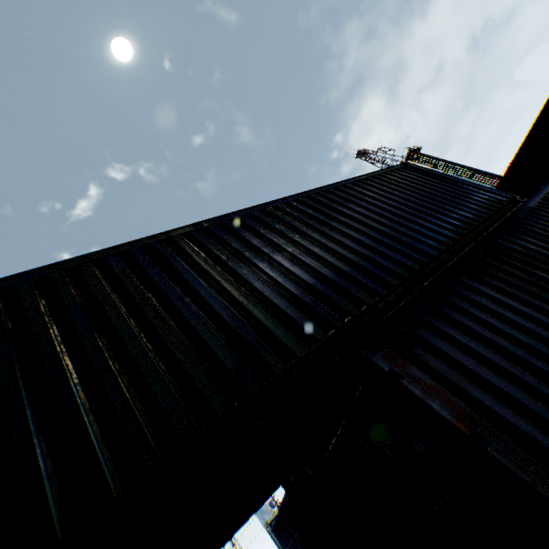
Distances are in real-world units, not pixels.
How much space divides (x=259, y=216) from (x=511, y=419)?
3.97 m

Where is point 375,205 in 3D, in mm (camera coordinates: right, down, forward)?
(2008, -1368, 5833)

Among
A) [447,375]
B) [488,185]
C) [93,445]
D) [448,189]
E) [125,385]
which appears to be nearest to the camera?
[93,445]

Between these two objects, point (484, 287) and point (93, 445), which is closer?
point (93, 445)

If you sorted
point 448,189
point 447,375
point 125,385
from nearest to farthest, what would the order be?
point 125,385, point 447,375, point 448,189

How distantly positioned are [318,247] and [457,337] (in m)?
2.07

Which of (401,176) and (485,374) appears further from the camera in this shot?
(401,176)

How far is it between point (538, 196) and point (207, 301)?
339 inches

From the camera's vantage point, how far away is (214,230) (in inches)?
174

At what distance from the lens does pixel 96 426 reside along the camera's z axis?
2125mm

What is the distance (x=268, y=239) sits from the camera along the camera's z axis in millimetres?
4397

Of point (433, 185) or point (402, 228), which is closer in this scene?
point (402, 228)

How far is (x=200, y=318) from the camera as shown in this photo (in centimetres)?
301

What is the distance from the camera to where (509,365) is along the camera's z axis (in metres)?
3.03

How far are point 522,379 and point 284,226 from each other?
3420 millimetres

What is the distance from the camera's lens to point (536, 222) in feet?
19.9

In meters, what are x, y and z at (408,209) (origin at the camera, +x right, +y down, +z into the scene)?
(2.64, -1.28, 5.80)

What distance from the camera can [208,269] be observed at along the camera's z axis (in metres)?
3.66

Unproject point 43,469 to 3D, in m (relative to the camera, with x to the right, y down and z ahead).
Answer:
(-1.49, 1.25, 1.87)

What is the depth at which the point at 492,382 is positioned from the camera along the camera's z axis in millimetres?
2849

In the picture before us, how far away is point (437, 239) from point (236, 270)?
3.47 meters

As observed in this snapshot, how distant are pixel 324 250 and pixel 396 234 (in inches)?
57.4

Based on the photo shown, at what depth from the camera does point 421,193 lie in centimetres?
661
